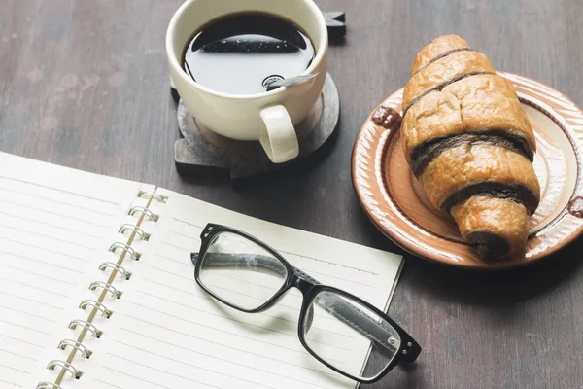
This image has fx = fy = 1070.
The scene depth at the chocolate filled croissant at (471, 146) is 56.7 centimetres.
The scene depth at the eyeglasses is 58.7 centimetres.
The scene depth at the black eyeglass frame is 58.3 centimetres.
The scene depth at the wooden coaster is 63.5 centimetres.
The scene depth at the spot at pixel (219, 72) is 61.6 centimetres.
The scene depth at the spot at pixel (200, 51) is 62.5 centimetres.
